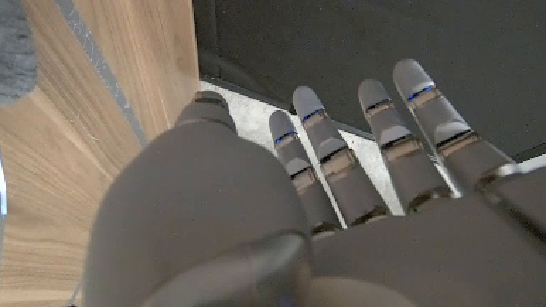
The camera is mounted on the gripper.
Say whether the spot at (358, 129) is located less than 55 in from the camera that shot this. yep
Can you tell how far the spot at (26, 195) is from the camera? 13.5 in
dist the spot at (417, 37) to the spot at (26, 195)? 22.3 in
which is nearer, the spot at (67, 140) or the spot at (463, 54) the spot at (67, 140)
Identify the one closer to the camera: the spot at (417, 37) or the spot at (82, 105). the spot at (82, 105)
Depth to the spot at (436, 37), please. 19.3 in
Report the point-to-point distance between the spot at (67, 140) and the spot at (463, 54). 23.0 in
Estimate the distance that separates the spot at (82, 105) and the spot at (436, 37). 20.3 in
